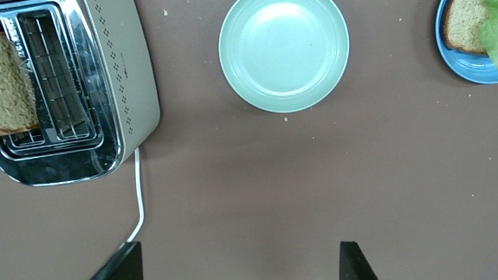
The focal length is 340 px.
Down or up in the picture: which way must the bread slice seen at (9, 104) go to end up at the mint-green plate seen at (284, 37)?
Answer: up
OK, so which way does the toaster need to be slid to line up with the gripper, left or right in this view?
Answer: right
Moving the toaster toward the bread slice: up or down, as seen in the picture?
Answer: down
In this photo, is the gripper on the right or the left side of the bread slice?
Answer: right
